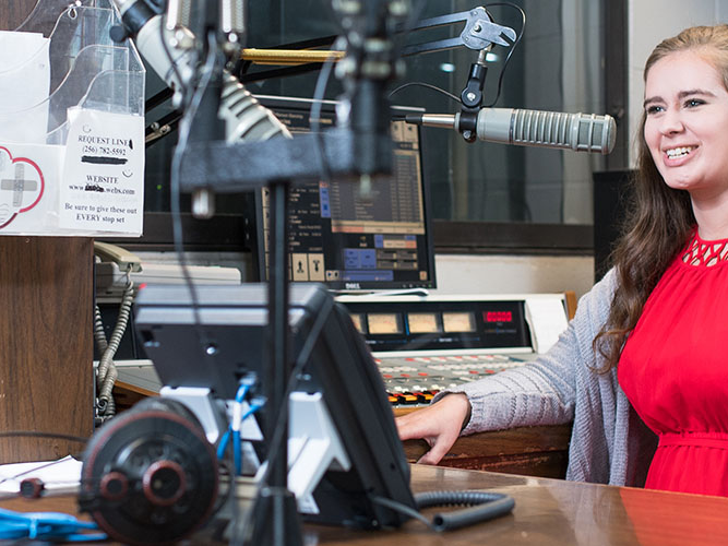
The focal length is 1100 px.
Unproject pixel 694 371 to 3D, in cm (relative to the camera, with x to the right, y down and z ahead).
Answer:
(50, 15, 164)

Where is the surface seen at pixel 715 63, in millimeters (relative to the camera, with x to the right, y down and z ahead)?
(561, -333, 1739)

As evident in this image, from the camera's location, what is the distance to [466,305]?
7.21 ft

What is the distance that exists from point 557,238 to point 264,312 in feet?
7.07

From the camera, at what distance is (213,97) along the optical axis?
0.58m

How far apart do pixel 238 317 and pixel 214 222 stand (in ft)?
4.72

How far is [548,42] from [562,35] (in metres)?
0.05

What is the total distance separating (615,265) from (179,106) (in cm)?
141

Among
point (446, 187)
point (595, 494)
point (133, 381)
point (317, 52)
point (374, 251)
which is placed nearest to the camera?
point (595, 494)

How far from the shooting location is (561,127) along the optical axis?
1076mm

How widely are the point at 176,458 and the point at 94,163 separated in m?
0.63

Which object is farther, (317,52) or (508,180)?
(508,180)

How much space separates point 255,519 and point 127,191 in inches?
28.7

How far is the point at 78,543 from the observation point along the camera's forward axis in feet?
2.37

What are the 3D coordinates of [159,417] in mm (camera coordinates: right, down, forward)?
(-120, 85, 651)

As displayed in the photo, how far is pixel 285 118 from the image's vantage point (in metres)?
2.02

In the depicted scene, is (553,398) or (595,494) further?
(553,398)

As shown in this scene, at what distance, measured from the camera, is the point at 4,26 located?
118 centimetres

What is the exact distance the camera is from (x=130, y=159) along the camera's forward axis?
1.23m

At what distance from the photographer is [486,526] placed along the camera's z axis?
795mm

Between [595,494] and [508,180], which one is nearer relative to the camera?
[595,494]

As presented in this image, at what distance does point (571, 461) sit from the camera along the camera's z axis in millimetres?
1807

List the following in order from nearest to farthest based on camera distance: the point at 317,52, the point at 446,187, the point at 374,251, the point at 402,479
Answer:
the point at 402,479
the point at 317,52
the point at 374,251
the point at 446,187
